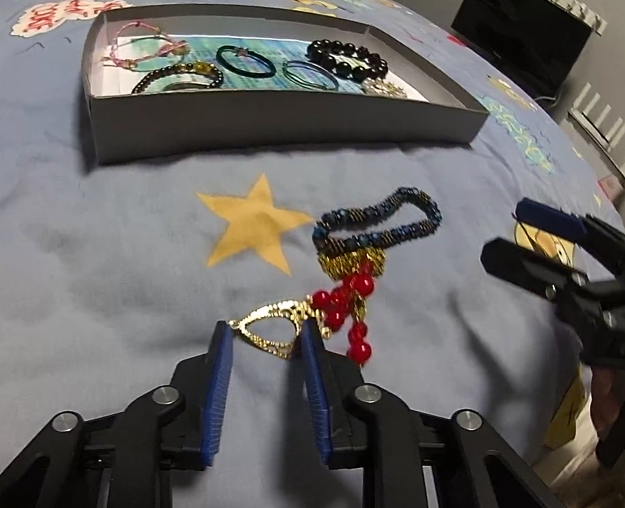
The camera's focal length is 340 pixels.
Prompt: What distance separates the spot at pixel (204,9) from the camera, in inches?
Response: 9.4 in, roughly.

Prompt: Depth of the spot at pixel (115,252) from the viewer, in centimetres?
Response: Maybe 11.1 cm.

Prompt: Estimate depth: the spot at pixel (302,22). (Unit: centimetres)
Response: Roughly 29.5 cm from the viewpoint.

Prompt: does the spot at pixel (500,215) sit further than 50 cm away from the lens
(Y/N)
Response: N

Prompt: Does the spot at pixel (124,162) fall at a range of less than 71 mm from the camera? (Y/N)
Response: N

